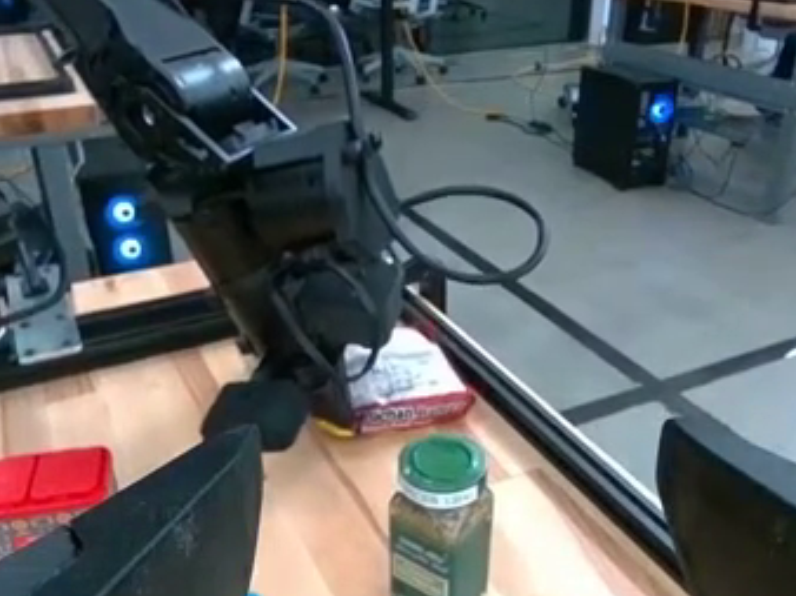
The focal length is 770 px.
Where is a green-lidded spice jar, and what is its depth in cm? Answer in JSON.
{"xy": [443, 500], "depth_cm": 37.2}
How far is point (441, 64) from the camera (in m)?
5.419
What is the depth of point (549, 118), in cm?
450.5
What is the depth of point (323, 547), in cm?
48.0
